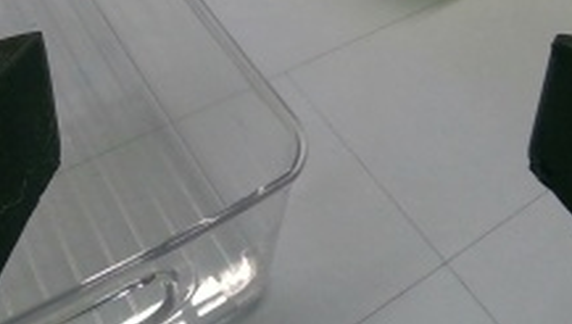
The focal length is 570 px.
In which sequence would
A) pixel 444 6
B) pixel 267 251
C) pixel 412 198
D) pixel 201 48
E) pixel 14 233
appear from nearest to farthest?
pixel 14 233, pixel 267 251, pixel 412 198, pixel 201 48, pixel 444 6

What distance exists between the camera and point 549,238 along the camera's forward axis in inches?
7.71

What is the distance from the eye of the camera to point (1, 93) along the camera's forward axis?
0.261 ft

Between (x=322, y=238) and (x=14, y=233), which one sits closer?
(x=14, y=233)

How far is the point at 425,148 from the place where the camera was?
0.687 feet

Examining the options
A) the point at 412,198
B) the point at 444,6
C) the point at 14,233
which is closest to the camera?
the point at 14,233

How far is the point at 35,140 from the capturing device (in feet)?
0.296

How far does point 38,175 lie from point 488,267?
14.5 cm

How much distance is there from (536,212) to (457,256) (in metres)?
0.035

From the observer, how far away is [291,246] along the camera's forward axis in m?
0.184

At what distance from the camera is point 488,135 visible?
0.709 ft

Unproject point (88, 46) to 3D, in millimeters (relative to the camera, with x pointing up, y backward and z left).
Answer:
(46, -218, 78)

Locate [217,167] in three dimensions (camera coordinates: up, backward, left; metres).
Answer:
(-0.001, -0.195, 0.024)

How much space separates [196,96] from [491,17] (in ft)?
0.448

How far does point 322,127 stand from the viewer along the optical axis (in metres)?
0.209

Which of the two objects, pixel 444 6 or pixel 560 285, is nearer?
pixel 560 285

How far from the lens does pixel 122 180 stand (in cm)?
18.8

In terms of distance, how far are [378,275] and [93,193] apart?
94 millimetres

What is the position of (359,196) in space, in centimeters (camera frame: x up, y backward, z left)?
(-1.1, -19.6, -2.4)

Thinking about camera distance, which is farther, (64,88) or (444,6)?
(444,6)

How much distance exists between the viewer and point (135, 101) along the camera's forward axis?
20.6cm

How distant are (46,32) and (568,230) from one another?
0.205 meters
